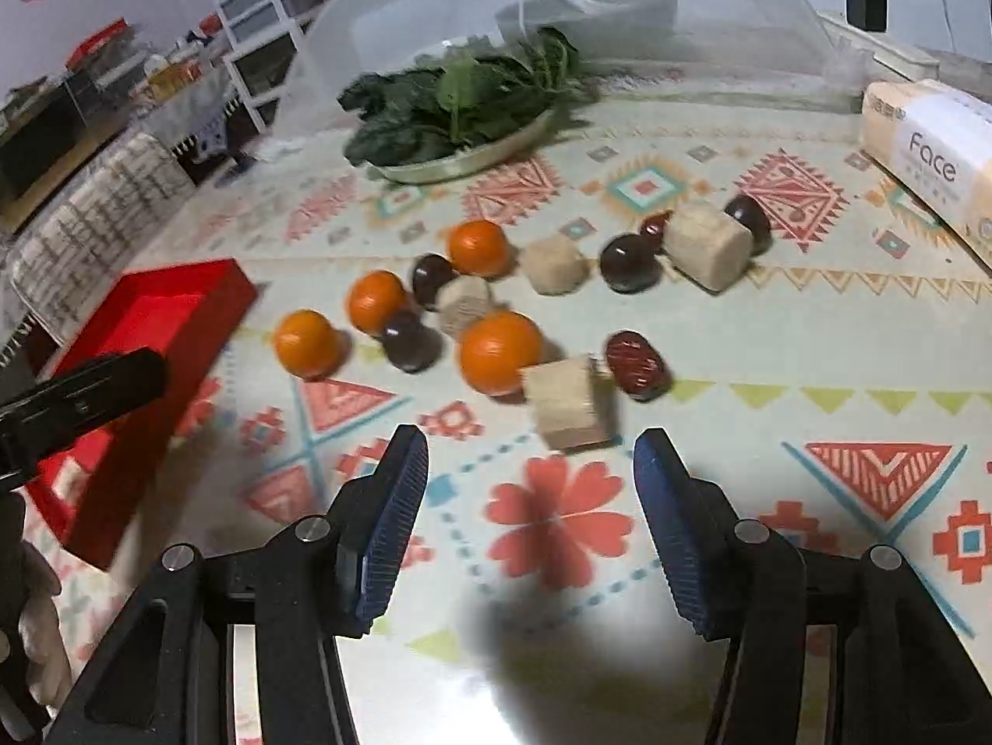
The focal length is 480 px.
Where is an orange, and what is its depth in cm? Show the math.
Pixel: (501, 353)
Edge pixels: (465, 381), (539, 327)
Size in the image = √((539 − 465)² + (381 − 327)²) = 92 px
True size ≈ 3.6 cm
Depth = focal length × true size ÷ size in the image = 480 × 3.6 ÷ 92 = 18.8 cm
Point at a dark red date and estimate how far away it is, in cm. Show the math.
Pixel: (635, 365)
Edge pixels: (612, 377), (659, 354)
Size in the image = √((659 − 612)² + (377 − 354)²) = 52 px
True size ≈ 2.0 cm
Depth = focal length × true size ÷ size in the image = 480 × 2.0 ÷ 52 = 18.5 cm
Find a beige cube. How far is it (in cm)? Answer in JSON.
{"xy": [571, 402], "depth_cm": 15.6}
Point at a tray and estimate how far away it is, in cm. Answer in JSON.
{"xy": [170, 289], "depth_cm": 34.8}
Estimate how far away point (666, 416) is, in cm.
17.7
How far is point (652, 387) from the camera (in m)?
0.175
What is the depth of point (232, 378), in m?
0.256
